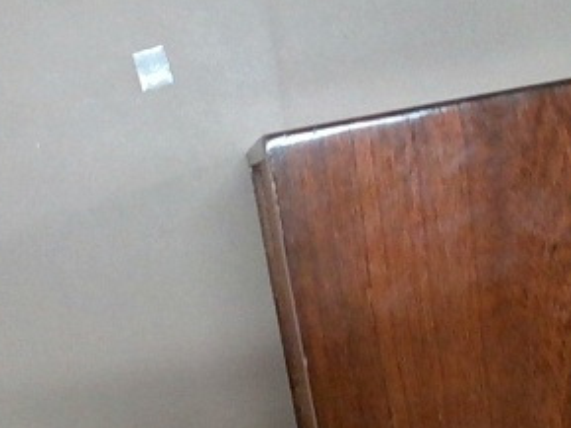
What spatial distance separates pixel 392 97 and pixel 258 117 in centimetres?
10.3

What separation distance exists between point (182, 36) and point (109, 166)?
0.371ft

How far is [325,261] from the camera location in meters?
0.380

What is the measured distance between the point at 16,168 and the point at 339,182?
297 millimetres

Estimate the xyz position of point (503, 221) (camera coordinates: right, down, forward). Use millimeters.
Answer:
(106, 4, 390)

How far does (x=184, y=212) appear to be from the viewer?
1.903 ft

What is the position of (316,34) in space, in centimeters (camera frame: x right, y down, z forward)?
(2.2, -13.6, 58.6)

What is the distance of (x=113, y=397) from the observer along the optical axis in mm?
578

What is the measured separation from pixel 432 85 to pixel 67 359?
34.9cm

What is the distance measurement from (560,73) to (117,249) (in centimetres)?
36.3

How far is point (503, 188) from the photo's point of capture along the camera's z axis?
389mm

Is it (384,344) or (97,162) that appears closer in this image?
(384,344)

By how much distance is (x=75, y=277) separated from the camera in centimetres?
57.3

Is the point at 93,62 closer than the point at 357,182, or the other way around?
the point at 357,182

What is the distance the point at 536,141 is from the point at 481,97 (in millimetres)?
34

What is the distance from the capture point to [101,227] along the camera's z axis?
1.882 ft

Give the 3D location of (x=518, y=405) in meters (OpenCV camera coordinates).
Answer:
(0.115, 0.095, 0.394)

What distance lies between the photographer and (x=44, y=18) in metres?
0.564

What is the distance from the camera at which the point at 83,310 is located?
1.884 feet

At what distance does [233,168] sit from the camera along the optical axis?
583mm

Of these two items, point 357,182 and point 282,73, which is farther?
point 282,73
